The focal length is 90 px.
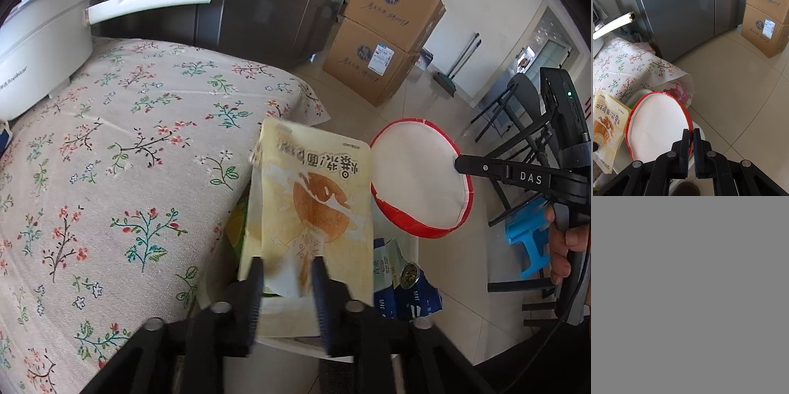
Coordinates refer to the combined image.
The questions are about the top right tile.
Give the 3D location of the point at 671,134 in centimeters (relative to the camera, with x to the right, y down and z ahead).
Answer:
(-2.1, 4.0, 11.2)

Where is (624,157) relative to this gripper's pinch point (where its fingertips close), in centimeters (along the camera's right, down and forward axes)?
(-16.1, 10.1, 6.6)

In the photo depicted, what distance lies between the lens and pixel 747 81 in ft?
1.748

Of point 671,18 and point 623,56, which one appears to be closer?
point 623,56

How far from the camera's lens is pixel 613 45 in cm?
34.2

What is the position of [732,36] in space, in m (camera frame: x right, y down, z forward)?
(0.347, -0.518, 0.741)

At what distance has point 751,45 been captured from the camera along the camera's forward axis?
2.248ft

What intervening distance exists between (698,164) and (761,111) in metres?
0.513

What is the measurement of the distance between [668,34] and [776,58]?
81.5 centimetres

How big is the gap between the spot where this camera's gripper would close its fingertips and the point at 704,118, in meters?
0.340

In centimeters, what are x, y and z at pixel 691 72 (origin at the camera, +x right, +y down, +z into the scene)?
(0.1, -14.3, 58.2)

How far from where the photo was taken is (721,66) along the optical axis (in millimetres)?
587

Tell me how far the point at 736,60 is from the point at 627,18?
24.31 inches

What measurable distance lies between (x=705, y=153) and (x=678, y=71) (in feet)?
0.762

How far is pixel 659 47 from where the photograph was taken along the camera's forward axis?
450 millimetres

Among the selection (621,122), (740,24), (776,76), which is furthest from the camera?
(740,24)

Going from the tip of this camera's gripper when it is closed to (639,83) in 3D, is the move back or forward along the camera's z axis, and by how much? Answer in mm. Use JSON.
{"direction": "forward", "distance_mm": 106}

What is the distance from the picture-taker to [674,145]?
0.085 m

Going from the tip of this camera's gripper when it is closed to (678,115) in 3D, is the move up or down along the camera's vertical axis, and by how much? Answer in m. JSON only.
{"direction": "up", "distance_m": 0.021}

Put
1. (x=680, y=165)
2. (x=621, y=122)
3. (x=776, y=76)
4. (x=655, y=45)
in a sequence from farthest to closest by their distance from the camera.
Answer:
(x=776, y=76) → (x=655, y=45) → (x=621, y=122) → (x=680, y=165)

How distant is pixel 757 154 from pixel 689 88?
41.5 cm

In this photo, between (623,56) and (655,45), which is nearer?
(623,56)

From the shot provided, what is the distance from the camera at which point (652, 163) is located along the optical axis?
0.065 meters

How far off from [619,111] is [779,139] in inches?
25.35

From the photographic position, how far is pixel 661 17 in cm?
34.8

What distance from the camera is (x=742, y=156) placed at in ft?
1.203

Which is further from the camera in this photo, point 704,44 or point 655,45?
point 704,44
